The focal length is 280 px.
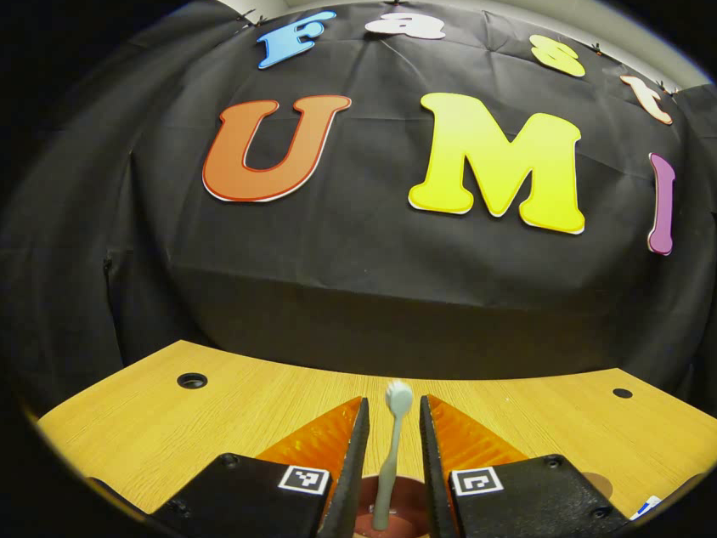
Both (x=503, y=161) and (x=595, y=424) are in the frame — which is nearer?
(x=595, y=424)

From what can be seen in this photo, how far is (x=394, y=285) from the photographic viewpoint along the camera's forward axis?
41.2cm

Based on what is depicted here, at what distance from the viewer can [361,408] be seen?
0.404 ft

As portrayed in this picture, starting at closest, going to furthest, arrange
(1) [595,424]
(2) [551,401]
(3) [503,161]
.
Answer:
1. (1) [595,424]
2. (2) [551,401]
3. (3) [503,161]

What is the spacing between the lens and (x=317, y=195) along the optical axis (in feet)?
1.441

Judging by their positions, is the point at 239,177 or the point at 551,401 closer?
the point at 551,401

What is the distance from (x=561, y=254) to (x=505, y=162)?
0.694 ft

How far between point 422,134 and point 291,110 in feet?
0.892

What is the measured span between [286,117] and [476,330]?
0.579m

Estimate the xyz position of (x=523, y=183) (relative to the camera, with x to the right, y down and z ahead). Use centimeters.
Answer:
(27.8, -17.8, 38.8)

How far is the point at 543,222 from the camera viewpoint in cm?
38.2

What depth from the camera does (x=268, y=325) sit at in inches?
17.55

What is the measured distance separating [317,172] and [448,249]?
0.265 m

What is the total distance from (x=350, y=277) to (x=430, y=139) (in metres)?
0.304

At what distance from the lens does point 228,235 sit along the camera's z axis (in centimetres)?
44.6

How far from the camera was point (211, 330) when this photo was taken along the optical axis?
1.519 ft

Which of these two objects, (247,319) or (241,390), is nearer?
(241,390)

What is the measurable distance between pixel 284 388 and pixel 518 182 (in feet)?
1.765

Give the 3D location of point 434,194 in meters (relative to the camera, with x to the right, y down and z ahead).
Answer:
(0.119, -0.140, 0.413)

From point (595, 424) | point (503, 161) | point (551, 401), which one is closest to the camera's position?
point (595, 424)

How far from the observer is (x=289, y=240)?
439 millimetres

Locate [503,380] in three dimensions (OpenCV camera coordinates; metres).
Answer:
(0.263, 0.234, 0.411)

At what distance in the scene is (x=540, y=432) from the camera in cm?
24.0
